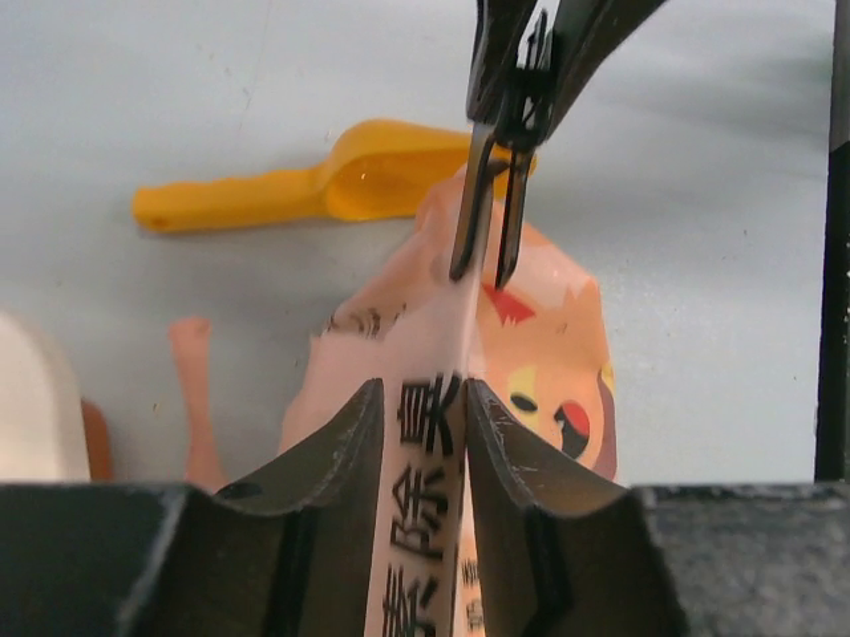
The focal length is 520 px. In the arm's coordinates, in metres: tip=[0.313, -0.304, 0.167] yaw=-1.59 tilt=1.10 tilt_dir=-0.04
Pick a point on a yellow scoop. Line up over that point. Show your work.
Yellow scoop: at (381, 166)
Where the gripper would land: (422, 385)
Offset right in the image ~ -0.017 m
Offset up in the image ~ 0.130 m
Image right, in the arm's axes = (cos(yaw), sin(yaw)) = (cos(-1.59), sin(-1.59)) = (-0.019, -1.000)
Image up, in the arm's axes = (-sin(yaw), cos(yaw)) = (1.000, -0.019)
Move = offset right * image right + offset up * image up = -0.017 * (-0.019, -1.000) + 0.130 * (1.000, -0.019) = (0.130, 0.015) m
Target = tip + move = (0.313, -0.304) + (0.130, 0.015) = (0.443, -0.289) m
Distance to move = sqrt(0.130**2 + 0.015**2) = 0.131 m
Lined up already (within 0.02 m)? 0.131 >= 0.02, so no
